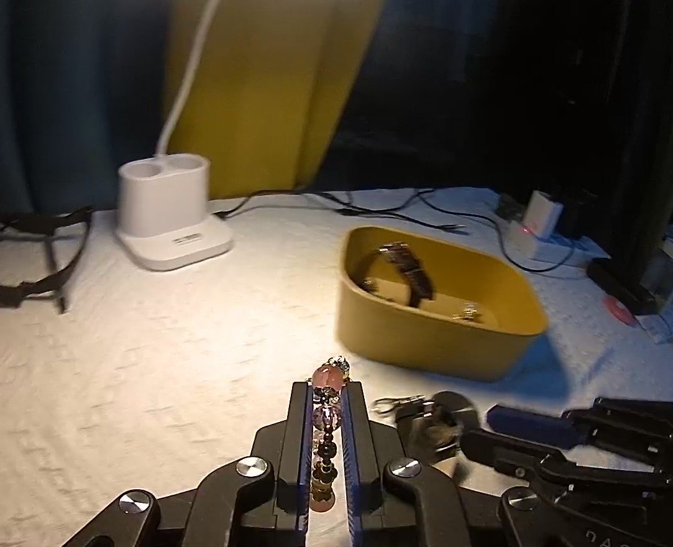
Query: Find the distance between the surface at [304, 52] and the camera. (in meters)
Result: roughly 0.370 m
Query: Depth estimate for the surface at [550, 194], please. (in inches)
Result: roughly 18.8 in
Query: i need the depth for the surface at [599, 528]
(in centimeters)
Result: roughly 8.4 cm
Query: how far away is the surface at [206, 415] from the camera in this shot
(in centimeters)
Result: roughly 20.1 cm
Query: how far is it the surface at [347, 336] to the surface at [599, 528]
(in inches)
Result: roughly 8.2 in
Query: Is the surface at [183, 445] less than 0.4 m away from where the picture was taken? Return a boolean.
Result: true
